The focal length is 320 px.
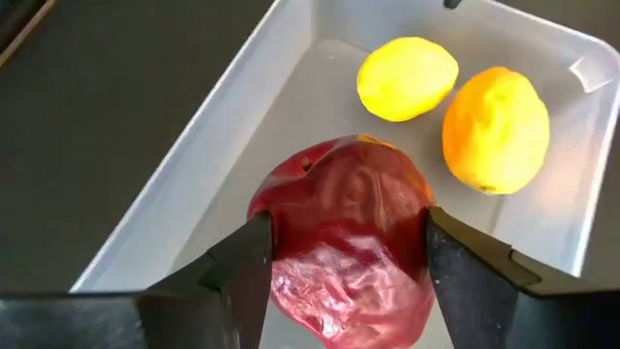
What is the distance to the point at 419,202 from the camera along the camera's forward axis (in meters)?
0.10

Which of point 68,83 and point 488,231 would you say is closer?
point 488,231

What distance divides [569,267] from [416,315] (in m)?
0.09

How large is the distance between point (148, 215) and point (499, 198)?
214 mm

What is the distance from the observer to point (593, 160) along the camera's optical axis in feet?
0.51

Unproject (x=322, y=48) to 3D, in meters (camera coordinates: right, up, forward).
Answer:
(0.010, 0.098, 0.248)

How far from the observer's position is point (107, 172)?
216mm

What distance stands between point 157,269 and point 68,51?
19.6 centimetres

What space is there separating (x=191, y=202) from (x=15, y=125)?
15.9cm

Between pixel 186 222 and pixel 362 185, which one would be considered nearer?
pixel 362 185

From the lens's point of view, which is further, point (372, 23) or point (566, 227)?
point (372, 23)

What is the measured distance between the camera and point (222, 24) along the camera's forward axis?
0.26m

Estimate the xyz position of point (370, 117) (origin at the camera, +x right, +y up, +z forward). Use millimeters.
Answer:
(45, 41, 231)

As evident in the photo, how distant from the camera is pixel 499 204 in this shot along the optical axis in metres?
0.21

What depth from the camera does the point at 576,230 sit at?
0.14 meters

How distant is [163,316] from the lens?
4.1 cm

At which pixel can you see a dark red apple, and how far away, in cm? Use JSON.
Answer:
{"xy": [345, 241], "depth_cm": 8.8}

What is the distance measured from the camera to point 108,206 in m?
0.21
